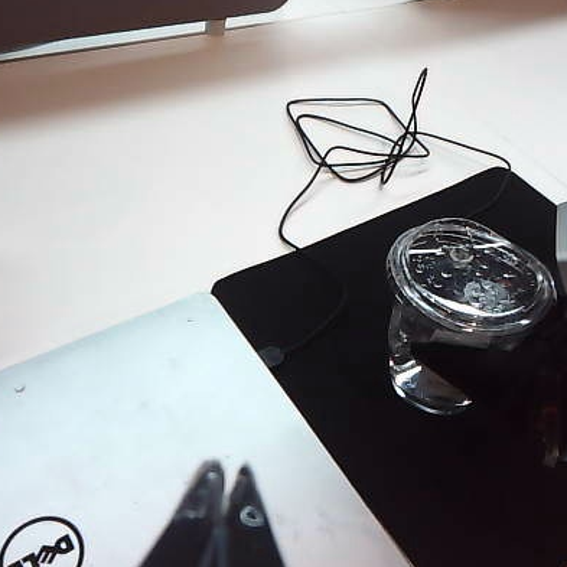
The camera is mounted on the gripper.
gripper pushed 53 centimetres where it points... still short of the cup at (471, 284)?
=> no
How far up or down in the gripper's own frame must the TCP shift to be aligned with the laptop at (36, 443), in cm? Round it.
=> down: 21 centimetres
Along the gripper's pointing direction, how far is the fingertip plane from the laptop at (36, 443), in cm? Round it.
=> 20 centimetres
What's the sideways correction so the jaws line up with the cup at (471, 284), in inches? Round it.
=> right: 4 inches
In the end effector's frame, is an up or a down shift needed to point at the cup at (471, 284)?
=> down
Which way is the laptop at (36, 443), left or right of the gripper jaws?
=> left
